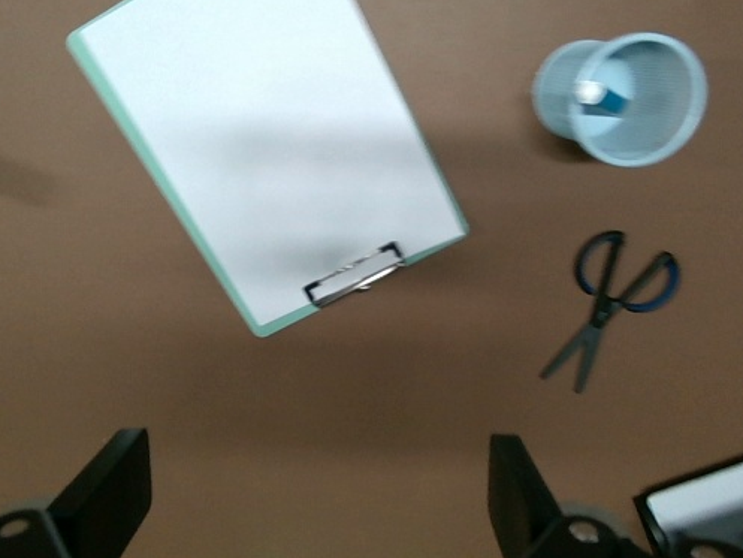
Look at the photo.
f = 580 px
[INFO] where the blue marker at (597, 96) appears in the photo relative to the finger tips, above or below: above
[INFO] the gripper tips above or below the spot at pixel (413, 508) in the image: above
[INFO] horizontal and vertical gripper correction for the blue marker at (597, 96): 179 mm to the right, 130 mm up
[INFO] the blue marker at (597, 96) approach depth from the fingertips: 259 mm
